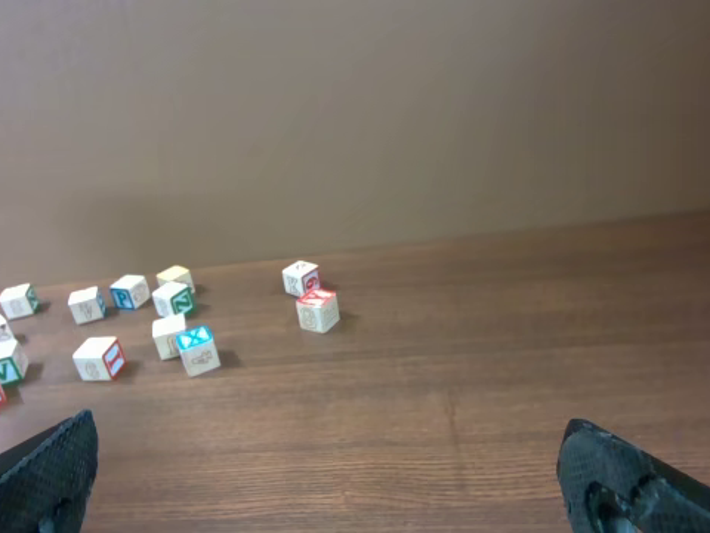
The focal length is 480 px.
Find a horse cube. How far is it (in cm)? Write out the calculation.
Position in the image: (318, 305)
Opposite edges: (314, 291), (321, 332)
Size in the image = sqrt((321 - 314)**2 + (332 - 291)**2) = 42 px
Physical size ~ 4.0 cm
Depth = focal length * physical size / size in the image = 480 * 4.0 / 42 = 45.7 cm
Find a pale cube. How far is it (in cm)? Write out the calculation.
Position in the image: (166, 326)
Opposite edges: (169, 317), (169, 359)
Size in the image = 359 - 317 = 42 px
Physical size ~ 4.0 cm
Depth = focal length * physical size / size in the image = 480 * 4.0 / 42 = 45.7 cm
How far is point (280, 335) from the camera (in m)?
0.47
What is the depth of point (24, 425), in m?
0.40
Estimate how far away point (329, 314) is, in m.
0.47
